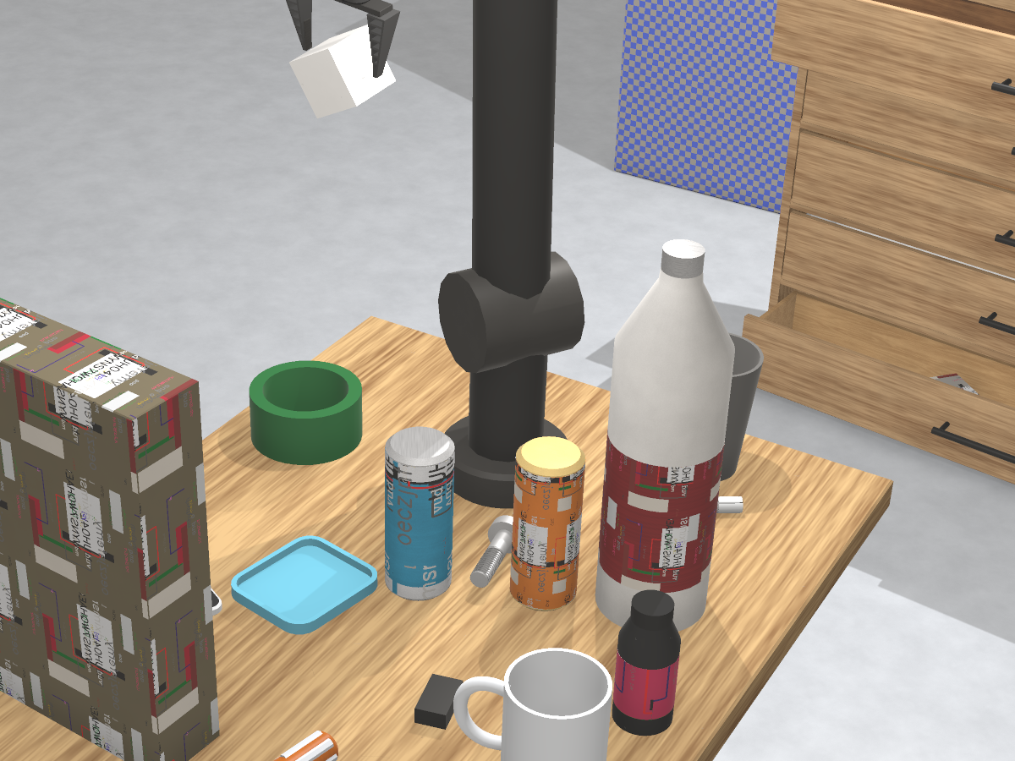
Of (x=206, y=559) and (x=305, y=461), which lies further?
(x=305, y=461)

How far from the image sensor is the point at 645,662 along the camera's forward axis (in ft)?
4.188

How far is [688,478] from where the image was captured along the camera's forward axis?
4.394 ft

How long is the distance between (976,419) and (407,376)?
124.6cm

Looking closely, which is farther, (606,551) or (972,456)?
(972,456)

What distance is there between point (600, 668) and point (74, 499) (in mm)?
368

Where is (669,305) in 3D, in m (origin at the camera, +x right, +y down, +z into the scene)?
(0.115, -0.053, 1.291)

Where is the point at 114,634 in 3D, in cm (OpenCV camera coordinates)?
(-26.0, 16.9, 120.9)

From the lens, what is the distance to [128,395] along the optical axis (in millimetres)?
1125

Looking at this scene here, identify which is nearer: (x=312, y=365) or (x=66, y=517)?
(x=66, y=517)

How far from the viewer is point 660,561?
1375mm

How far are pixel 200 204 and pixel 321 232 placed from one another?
259 millimetres

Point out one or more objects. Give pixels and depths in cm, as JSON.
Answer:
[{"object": "block", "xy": [340, 73], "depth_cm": 166.4}, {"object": "bottle", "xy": [665, 443], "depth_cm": 132.1}]

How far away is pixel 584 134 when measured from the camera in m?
3.813

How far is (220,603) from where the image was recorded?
4.635 feet

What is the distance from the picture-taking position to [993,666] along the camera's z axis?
7.749ft

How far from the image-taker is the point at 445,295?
1.506 metres

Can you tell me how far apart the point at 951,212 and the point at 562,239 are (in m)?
0.871
